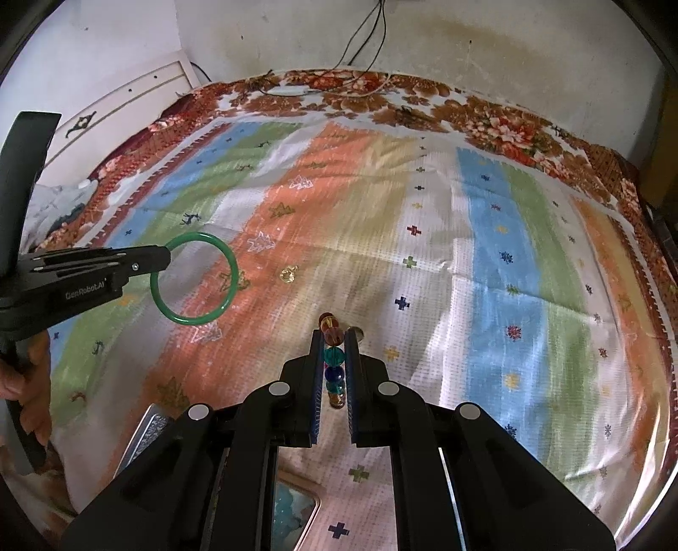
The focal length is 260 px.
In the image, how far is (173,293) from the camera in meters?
0.280

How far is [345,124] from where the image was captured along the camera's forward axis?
1.860ft

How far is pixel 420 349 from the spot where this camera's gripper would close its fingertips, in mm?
143

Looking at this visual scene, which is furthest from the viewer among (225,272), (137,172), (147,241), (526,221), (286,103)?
(286,103)

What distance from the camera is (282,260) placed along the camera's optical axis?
0.315 meters

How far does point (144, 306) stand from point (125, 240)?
181 mm

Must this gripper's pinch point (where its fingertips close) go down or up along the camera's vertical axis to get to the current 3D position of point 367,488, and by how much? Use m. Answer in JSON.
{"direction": "down", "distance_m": 0.137}

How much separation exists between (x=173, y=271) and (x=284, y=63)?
38.29 inches

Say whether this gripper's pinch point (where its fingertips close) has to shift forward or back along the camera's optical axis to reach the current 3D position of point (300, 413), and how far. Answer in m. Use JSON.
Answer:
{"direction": "back", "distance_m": 0.061}

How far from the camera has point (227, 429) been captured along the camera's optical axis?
61mm

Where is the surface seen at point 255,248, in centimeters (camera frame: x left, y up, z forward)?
(10.8, 3.8, 32.8)

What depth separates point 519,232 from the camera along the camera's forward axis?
34.8 centimetres

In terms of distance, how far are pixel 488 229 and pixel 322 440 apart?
0.355 m

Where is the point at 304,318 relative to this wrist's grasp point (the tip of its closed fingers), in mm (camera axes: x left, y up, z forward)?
(36, -6, 137)

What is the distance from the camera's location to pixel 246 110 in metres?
0.680

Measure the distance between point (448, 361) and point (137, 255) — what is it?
281mm

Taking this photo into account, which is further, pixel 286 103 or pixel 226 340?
pixel 286 103

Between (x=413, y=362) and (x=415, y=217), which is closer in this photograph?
(x=413, y=362)

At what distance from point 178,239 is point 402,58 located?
3.140ft

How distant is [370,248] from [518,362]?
0.742 ft

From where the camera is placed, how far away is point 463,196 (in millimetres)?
391

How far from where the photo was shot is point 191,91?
79.1 centimetres

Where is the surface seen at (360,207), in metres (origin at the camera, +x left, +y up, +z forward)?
(-0.034, 0.103, 0.373)

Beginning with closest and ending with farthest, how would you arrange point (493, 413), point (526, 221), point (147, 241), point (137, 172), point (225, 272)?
1. point (493, 413)
2. point (225, 272)
3. point (147, 241)
4. point (526, 221)
5. point (137, 172)

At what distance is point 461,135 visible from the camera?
1.832 ft

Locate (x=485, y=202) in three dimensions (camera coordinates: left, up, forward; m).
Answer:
(-0.256, 0.130, 0.387)

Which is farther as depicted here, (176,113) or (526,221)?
(176,113)
